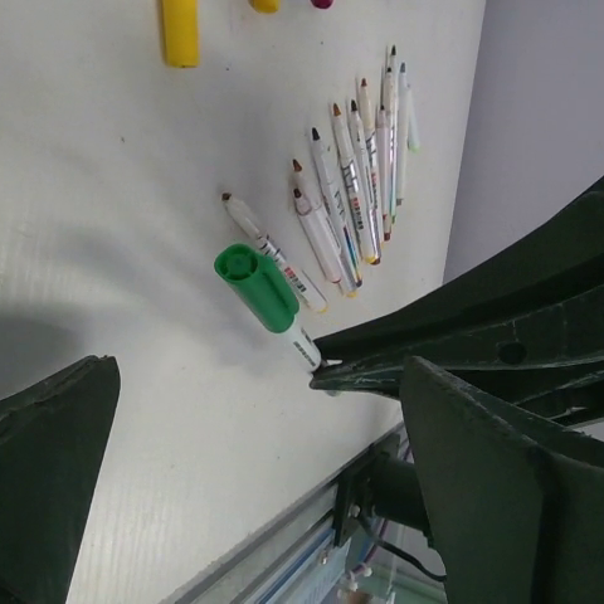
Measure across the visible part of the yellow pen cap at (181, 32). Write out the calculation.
True span ≈ 1.1 cm
Edge pixels: (164, 34), (198, 32)
Span in the image = √((198 - 164)² + (34 - 32)²) = 34 px
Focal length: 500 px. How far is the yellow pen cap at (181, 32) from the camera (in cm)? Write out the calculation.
Distance from the camera = focal length · true span / span in the image = 500 · 1.1 / 34 = 16.2 cm
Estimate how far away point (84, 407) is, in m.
0.122
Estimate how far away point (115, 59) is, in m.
0.149
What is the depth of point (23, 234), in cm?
13.2
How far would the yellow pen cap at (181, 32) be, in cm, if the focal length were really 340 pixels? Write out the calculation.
Distance from the camera = focal length · true span / span in the image = 340 · 1.1 / 34 = 11.0 cm
